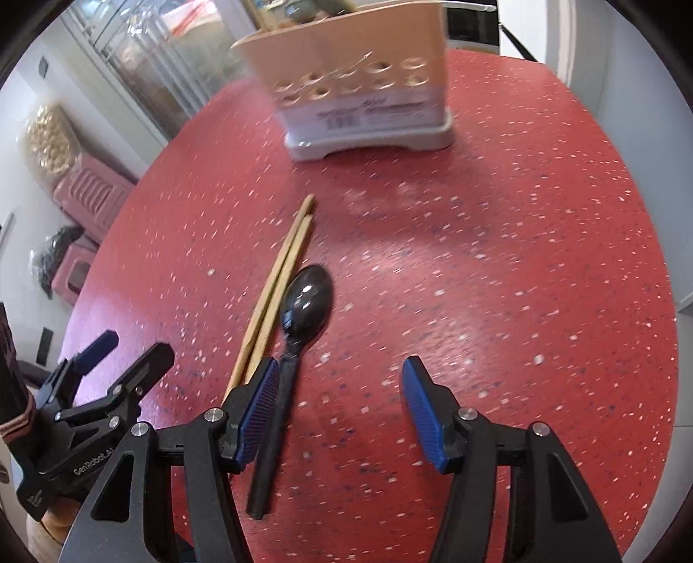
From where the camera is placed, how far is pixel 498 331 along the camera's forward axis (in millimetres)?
126

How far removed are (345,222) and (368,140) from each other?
0.08m

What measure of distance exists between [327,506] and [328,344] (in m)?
0.10

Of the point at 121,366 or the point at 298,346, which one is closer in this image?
the point at 298,346

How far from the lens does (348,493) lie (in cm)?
11.3

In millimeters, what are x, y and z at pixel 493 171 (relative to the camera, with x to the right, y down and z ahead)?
(120, -97, 167)

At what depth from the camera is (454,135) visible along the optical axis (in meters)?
0.19

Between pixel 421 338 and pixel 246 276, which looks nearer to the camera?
pixel 421 338

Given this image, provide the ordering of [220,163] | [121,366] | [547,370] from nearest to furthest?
[547,370], [121,366], [220,163]

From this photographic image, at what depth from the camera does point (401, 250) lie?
0.16 meters

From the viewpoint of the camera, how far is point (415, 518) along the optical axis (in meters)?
0.10

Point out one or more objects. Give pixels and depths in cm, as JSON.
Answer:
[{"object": "black plastic spoon", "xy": [309, 299], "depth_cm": 15.7}, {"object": "red speckled table", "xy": [498, 269], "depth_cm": 13.9}, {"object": "beige utensil holder", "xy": [364, 87], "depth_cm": 14.3}]

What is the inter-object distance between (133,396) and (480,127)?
33.9 cm

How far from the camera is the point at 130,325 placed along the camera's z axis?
0.21m

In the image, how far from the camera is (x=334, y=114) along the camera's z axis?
0.558 ft

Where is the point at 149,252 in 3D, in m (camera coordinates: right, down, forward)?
(-0.218, -0.050, 0.246)

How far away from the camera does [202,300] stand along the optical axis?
19.0 cm

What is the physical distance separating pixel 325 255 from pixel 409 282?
0.189 feet
